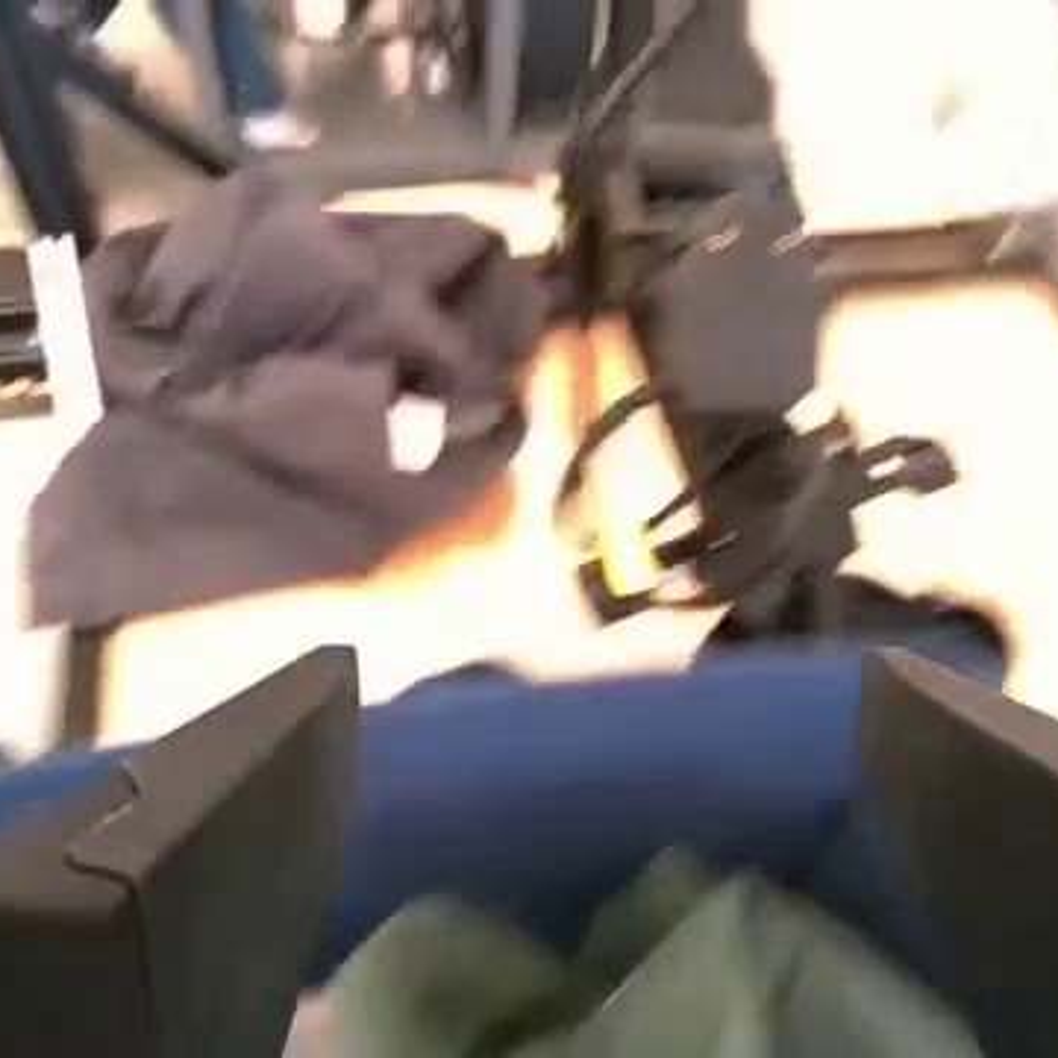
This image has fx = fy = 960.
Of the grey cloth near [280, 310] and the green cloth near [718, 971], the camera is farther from the grey cloth.
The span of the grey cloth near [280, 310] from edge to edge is 22.8 cm.
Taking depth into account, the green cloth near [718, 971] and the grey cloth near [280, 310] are 42.1 cm apart.
